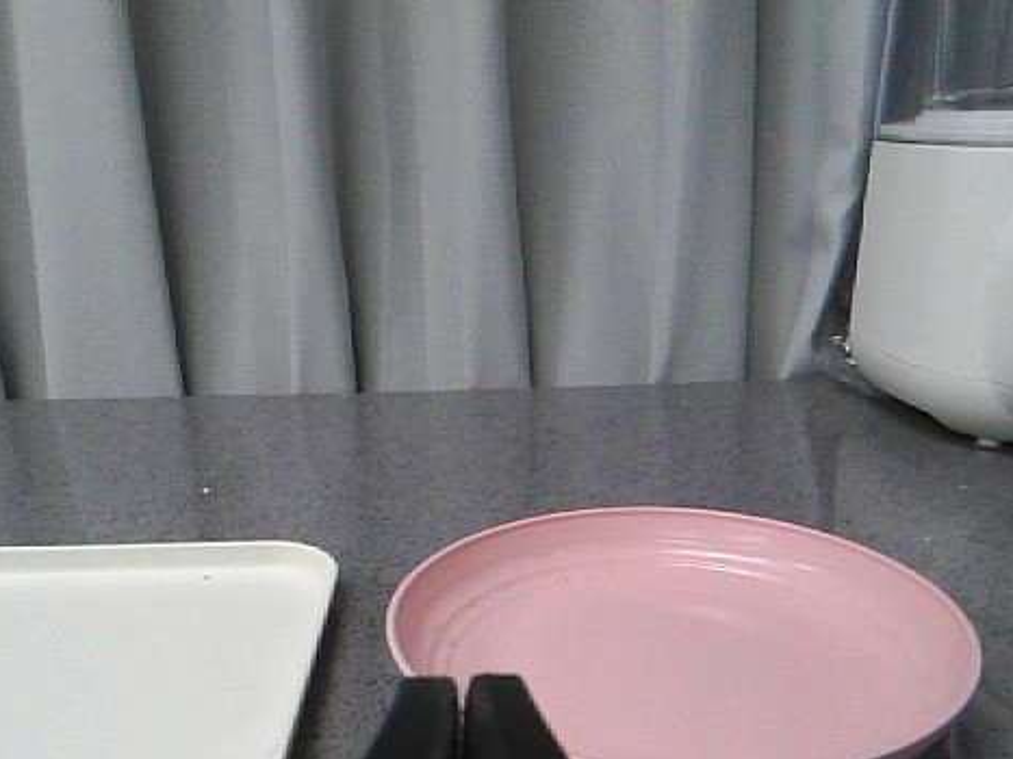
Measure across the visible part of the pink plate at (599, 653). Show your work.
Actual span ≈ 18.7 cm
Edges: (390, 638), (976, 680)
Apparent span = √((976 - 390)² + (680 - 638)²) = 588 px
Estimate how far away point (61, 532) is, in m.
0.549
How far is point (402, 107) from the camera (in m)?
0.740
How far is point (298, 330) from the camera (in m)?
0.783
